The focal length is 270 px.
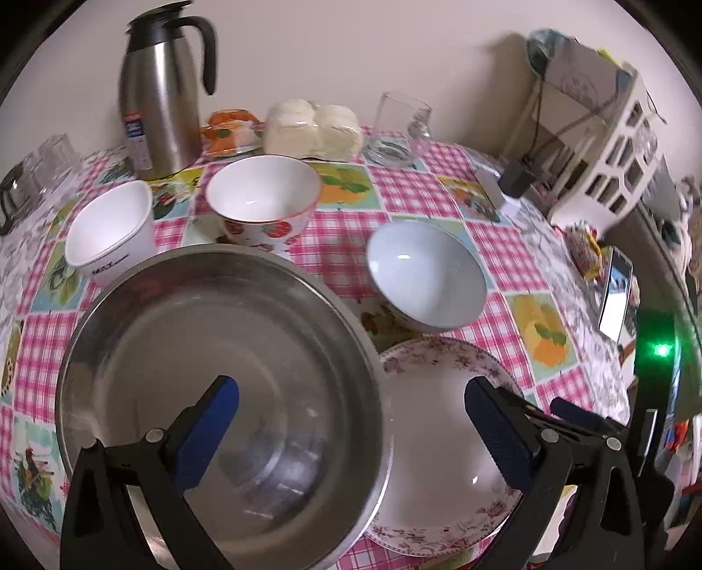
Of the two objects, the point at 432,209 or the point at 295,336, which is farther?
the point at 432,209

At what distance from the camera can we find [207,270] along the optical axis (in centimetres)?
18.1

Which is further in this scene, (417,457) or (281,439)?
(417,457)

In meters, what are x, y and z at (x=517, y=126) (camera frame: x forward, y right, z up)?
(0.506, 0.449, 0.469)

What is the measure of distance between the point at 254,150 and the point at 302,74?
0.21 meters

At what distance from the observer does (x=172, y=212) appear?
26.6cm

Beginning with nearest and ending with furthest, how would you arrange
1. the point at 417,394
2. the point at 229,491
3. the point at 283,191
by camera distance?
the point at 229,491
the point at 417,394
the point at 283,191

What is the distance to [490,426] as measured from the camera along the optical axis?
0.263ft

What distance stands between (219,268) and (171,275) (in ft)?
0.13

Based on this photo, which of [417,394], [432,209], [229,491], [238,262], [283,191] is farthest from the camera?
[432,209]

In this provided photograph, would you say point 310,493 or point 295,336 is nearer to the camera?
point 310,493

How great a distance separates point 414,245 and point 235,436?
0.740ft

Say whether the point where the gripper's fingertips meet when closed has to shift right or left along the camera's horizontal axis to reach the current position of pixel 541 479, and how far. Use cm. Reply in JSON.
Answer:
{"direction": "right", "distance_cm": 4.9}

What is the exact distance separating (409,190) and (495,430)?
35.5cm

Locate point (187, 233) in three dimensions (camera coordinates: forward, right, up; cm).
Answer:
(25.4, -18.1, 7.6)

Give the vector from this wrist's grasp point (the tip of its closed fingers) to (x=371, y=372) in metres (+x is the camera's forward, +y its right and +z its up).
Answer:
(0.023, 0.013, -0.007)

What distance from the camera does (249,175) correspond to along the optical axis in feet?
0.83

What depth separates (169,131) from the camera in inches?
10.00

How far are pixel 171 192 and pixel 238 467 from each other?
0.34m

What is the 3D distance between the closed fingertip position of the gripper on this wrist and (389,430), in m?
0.04

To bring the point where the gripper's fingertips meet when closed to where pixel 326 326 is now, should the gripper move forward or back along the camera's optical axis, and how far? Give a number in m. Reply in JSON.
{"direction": "forward", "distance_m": 0.044}

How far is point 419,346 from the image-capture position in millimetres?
210

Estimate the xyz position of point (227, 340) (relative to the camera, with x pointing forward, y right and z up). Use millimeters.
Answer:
(176, -87, -28)

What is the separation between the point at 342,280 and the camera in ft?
0.85

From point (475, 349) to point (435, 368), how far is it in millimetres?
40

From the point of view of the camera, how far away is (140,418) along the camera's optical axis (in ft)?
0.44

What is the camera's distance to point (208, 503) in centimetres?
11.6
